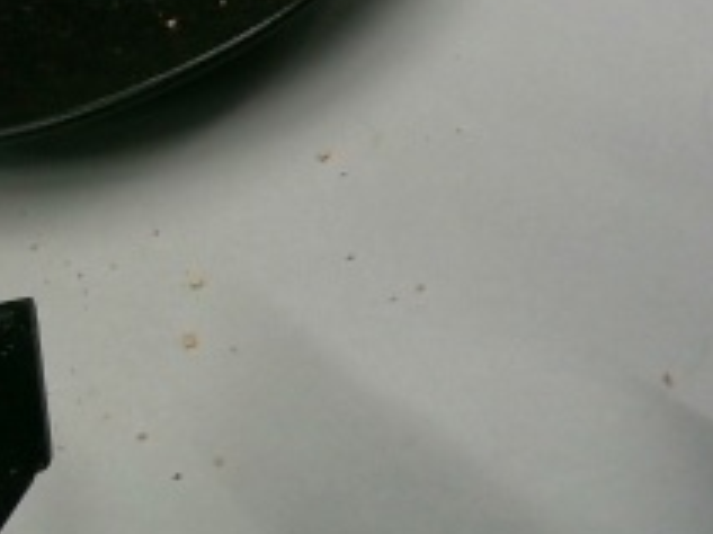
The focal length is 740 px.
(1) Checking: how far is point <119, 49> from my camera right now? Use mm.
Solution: 176 millimetres
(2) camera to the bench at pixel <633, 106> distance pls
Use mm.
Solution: 151 millimetres
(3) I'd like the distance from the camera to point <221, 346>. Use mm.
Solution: 137 millimetres
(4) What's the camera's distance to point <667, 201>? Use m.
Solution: 0.136 metres
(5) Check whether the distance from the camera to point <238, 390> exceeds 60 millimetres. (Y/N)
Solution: Y
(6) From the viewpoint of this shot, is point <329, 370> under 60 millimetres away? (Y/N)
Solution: N
